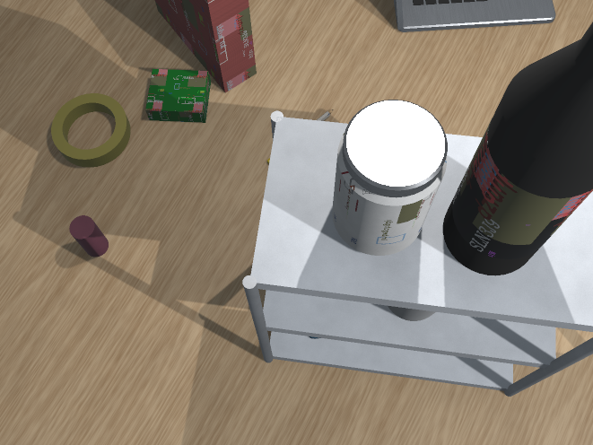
Input: Range to the jar at (388, 176)? No need to be exact. Answer in a sentence.
Output: The jar at (388, 176) lies at roughly 45 centimetres from the camera.
Input: Checking: how far is the cylinder at (89, 236) from my camera right now? No need to be exact. Answer in a sentence.
Output: The cylinder at (89, 236) appears at a camera distance of 84 centimetres.
Input: Tell me the distance between the point at (12, 81) and the jar at (388, 176). No need to be exact. Answer in a sentence.
Output: The direct distance between the point at (12, 81) and the jar at (388, 176) works out to 76 centimetres.
